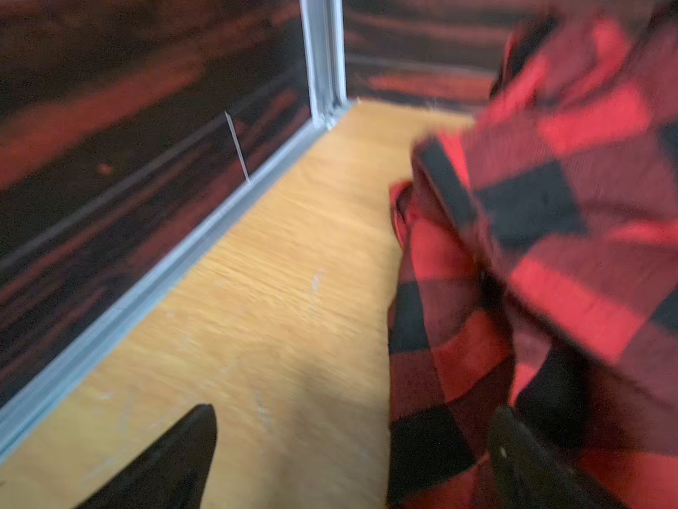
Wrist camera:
From the viewpoint of this photo, pixel (548,241) is 10.9 cm away.
The distance of pixel (623,50) from pixel (267,168) is about 31.4 cm.
In this image, the depth of pixel (79,199) is roughly 21.1 cm.
Looking at pixel (23,185) and pixel (536,160), the one further back is pixel (23,185).
The straight-line distance between pixel (23,185) and pixel (536,160) is 29.1 cm.
